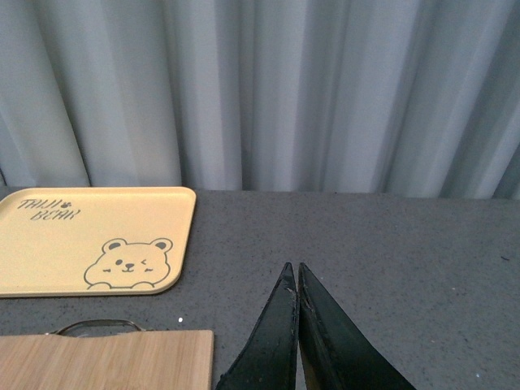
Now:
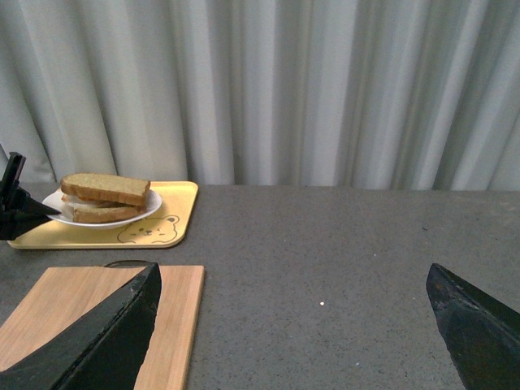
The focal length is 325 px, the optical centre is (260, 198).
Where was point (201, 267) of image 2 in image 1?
[209, 334]
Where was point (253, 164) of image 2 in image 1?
[266, 164]
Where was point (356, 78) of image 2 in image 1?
[411, 52]
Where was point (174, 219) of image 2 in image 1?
[165, 245]
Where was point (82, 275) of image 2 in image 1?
[24, 350]
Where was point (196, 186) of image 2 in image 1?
[193, 194]
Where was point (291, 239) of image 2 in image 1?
[330, 276]
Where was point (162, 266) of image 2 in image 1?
[149, 333]
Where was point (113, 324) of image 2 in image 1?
on the gripper
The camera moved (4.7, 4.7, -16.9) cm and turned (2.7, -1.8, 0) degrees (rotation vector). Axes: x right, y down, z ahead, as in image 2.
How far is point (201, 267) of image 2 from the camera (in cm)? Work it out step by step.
Same point in image 1: (209, 334)
Lens distortion: small
With the camera's turn undone = (209, 334) rotated by (-2.7, 1.8, 0) degrees = (218, 352)
Shift in y = 352 - 267 = 85 px
Pixels from centre = 352 - 198 = 154 px
Depth = (focal length · move down - pixels from centre · move ahead) / shift = (325 · 4.7 - 154 · (-16.9)) / 85 = (1527.5 - (-2602.6)) / 85 = 4130.1 / 85 = 48.6 cm
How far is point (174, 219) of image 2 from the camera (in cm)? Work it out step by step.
Same point in image 1: (165, 245)
Lens distortion: small
With the camera's turn undone = (165, 245) rotated by (-2.7, 1.8, 0) degrees = (175, 260)
Shift in y = 260 - 219 = 41 px
Pixels from centre = 260 - 198 = 62 px
Depth = (focal length · move down - pixels from centre · move ahead) / shift = (325 · 4.7 - 62 · (-16.9)) / 41 = (1527.5 - (-1047.8)) / 41 = 2575.3 / 41 = 62.8 cm
